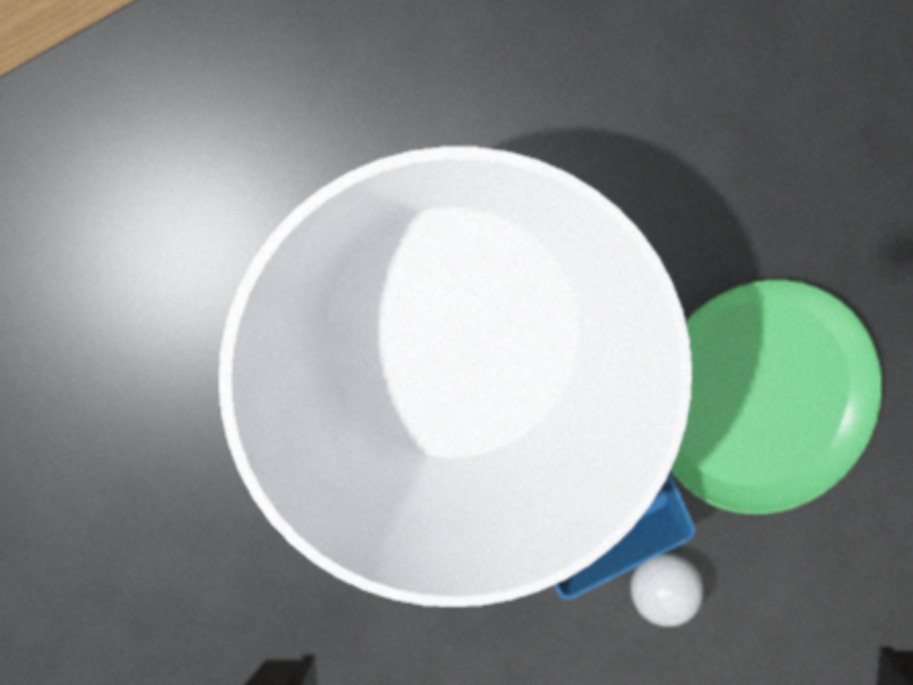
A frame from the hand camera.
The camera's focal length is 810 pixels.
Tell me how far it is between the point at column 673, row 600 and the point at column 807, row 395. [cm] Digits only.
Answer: 19.6
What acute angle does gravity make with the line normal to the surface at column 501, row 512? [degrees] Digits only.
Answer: 81
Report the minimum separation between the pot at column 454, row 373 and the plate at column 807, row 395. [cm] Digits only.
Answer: 5.1
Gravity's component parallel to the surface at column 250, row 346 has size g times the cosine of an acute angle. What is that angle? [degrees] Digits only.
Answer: 7
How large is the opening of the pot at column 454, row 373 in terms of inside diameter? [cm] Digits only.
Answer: 24.6
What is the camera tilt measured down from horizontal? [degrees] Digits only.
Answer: 80
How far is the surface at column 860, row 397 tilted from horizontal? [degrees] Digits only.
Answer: 43
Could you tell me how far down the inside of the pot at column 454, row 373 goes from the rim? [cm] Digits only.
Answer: 17.5
